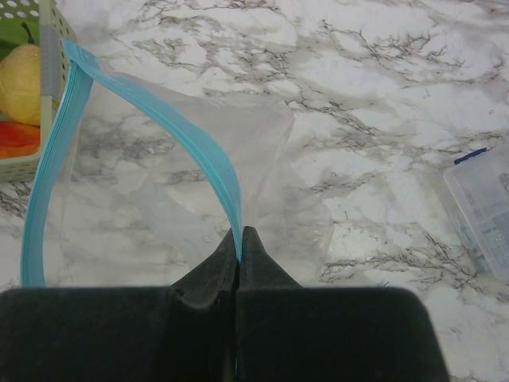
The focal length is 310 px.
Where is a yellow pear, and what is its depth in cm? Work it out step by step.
Position in the image: (20, 68)
Edges: (20, 45), (20, 122)
Size in the image = 122 - 45 = 77 px
Actual size ~ 8.2 cm
Distance = focal length * actual size / size in the image = 310 * 8.2 / 77 = 33.0 cm
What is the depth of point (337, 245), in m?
0.37
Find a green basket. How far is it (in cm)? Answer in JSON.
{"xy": [43, 12], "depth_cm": 32.1}
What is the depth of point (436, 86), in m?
0.41
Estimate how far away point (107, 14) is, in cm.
41.7
